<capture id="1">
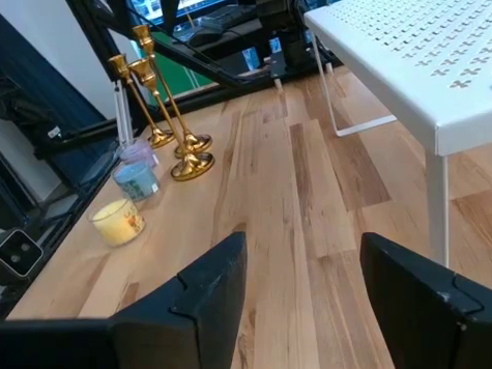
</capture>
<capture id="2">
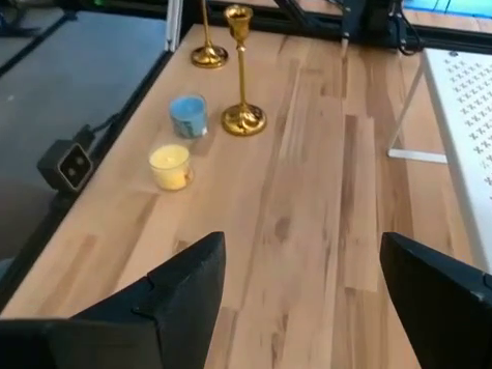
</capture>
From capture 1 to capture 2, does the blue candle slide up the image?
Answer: yes
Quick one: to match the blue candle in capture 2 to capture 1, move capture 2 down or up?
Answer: down
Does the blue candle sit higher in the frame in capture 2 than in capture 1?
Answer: yes
